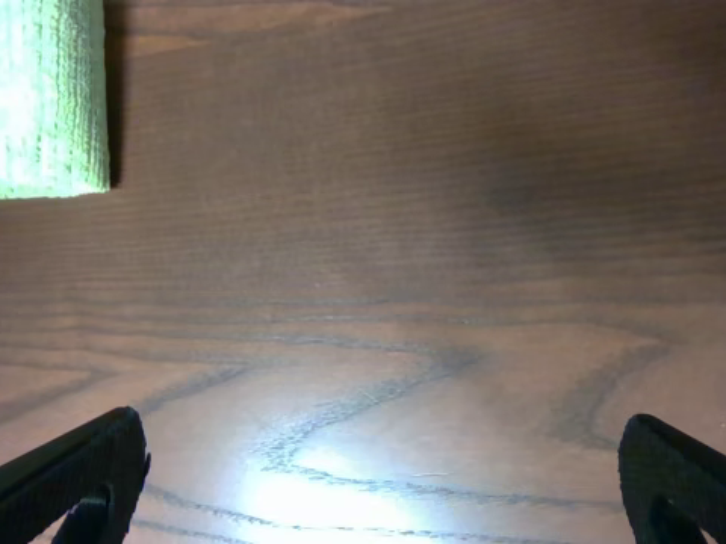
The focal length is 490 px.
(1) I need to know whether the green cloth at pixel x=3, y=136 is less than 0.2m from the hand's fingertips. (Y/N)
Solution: N
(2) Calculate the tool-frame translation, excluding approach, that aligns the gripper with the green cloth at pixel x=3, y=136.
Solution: 0.194m to the left and 0.030m up
